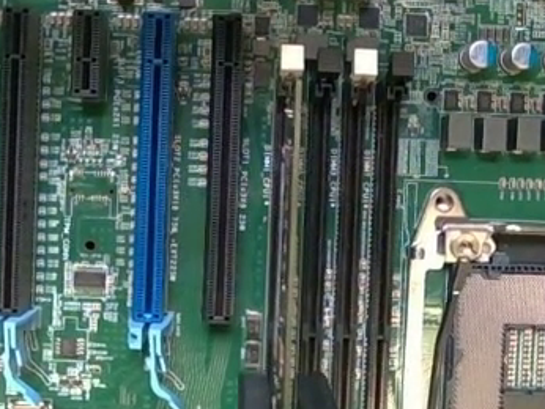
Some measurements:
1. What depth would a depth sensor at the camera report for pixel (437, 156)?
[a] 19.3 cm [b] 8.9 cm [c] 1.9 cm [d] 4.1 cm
a
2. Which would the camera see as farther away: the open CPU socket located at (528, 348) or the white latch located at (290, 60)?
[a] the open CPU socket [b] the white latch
a
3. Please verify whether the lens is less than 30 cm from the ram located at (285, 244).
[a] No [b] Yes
b
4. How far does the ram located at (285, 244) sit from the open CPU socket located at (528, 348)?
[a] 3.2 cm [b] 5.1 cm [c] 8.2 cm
c
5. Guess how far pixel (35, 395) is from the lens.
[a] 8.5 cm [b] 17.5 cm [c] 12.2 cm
b
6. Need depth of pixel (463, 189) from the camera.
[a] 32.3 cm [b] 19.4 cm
b
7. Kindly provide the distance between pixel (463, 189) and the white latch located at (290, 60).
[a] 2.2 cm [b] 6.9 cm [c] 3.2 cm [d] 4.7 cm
b
